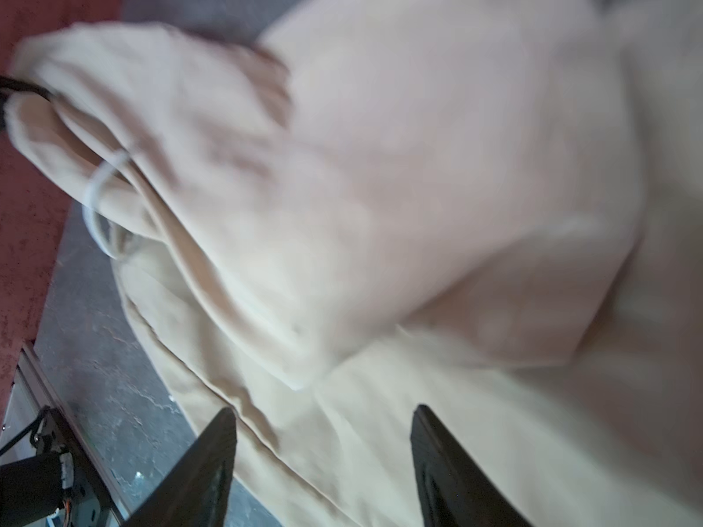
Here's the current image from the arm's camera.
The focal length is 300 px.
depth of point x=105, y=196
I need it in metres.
0.193 m.
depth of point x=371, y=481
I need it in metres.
0.173 m.
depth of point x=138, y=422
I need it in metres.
0.289 m.
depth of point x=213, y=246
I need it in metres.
0.169 m.
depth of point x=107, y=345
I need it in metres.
0.340 m.
